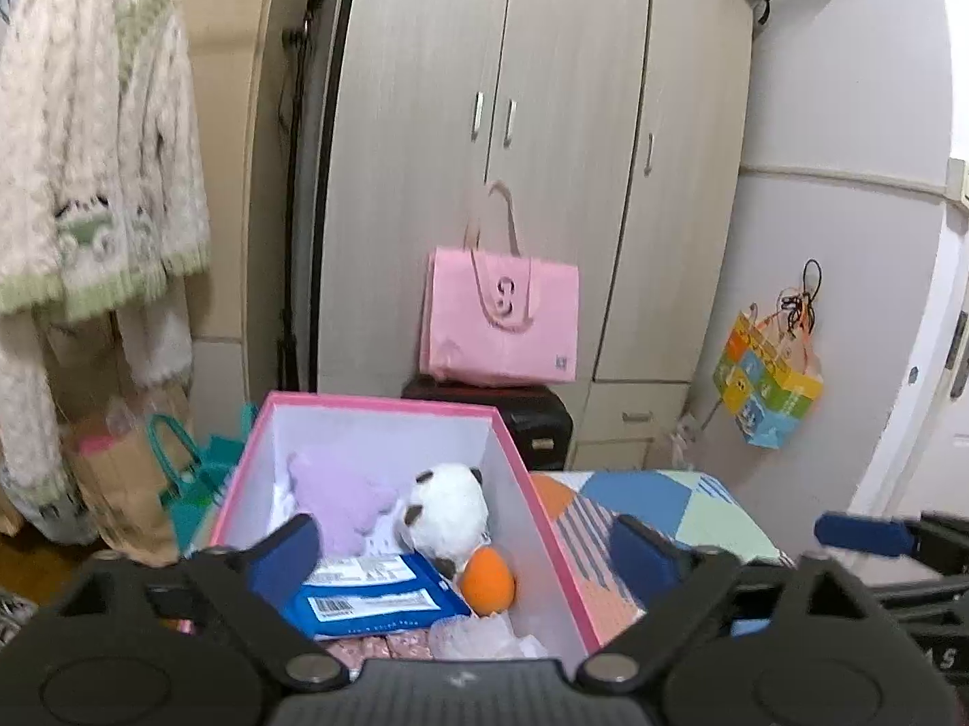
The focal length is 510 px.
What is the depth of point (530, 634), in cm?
31.0
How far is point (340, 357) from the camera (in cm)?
113.2
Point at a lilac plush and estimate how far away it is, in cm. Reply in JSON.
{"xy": [338, 497], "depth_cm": 42.6}
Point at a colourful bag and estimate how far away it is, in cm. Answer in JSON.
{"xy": [767, 384], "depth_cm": 96.4}
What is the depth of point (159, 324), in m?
1.017
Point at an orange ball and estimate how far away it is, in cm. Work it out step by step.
Pixel: (487, 580)
Edges: (464, 598), (509, 568)
Apparent size = sqrt((509 - 464)**2 + (598 - 568)**2) = 54 px
True size ~ 3.9 cm
Depth = focal length * true size / apparent size = 510 * 3.9 / 54 = 36.8 cm
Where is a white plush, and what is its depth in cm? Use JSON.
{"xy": [450, 510], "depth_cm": 40.5}
